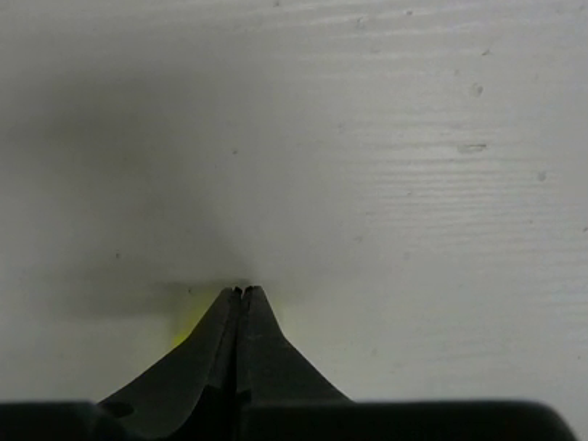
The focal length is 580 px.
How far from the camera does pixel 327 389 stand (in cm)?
8.3

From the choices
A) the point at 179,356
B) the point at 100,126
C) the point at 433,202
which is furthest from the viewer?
the point at 433,202

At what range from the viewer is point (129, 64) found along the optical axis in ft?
0.415

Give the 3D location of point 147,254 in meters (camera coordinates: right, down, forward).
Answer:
(-0.038, 0.009, 0.148)

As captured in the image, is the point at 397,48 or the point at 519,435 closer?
the point at 519,435

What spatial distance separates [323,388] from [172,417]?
0.024 meters

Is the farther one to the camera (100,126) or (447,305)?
(447,305)

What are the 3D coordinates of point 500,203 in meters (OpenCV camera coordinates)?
(0.054, -0.004, 0.155)

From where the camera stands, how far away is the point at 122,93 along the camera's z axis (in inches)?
5.08

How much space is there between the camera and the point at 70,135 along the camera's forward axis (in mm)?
132

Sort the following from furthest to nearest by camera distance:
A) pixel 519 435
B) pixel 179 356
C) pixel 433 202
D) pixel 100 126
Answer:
pixel 433 202 > pixel 100 126 > pixel 179 356 > pixel 519 435

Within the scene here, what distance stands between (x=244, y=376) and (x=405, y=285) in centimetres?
8.5

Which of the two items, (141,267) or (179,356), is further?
(141,267)

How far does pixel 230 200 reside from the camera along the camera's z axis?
14.4 centimetres

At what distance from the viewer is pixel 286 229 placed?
0.493 feet

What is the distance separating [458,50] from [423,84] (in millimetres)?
11

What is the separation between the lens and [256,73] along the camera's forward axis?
0.430ft

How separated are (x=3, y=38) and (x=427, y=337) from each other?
137 mm

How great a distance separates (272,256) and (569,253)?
0.084m

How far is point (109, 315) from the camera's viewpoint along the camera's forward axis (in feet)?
0.510

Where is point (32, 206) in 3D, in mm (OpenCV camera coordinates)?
(-65, -3, 138)

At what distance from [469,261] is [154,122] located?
93 millimetres

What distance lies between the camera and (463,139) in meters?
0.145
